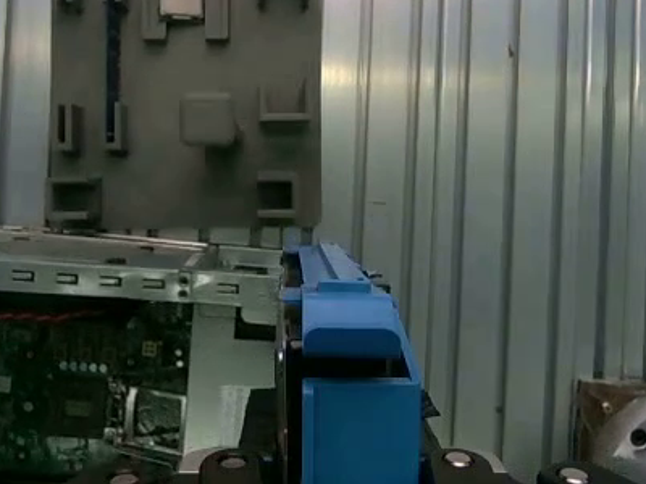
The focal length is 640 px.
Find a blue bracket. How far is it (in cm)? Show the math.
Position in the image: (362, 421)
Edge pixels: (302, 390), (420, 388)
Apparent size = sqrt((420 - 302)^2 + (390 - 388)^2) = 118 px
Physical size ≈ 2.1 cm
Distance = focal length * physical size / apparent size = 640 * 2.1 / 118 = 11.4 cm
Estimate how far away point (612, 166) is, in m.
0.515
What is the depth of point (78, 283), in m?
0.325
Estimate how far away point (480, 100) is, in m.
0.513
